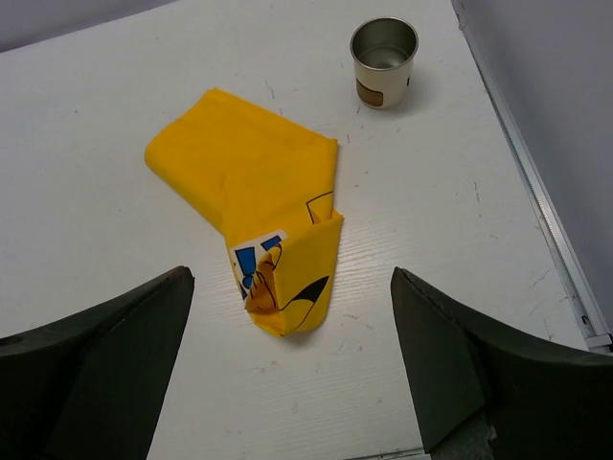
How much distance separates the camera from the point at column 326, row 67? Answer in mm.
529 millimeters
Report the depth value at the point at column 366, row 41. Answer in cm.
45.2 centimeters
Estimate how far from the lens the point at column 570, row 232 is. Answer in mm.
423 millimeters
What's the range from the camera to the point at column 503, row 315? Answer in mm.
401 millimeters
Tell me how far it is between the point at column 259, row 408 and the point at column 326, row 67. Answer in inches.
17.8 inches
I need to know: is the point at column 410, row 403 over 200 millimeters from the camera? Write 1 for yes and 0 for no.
1
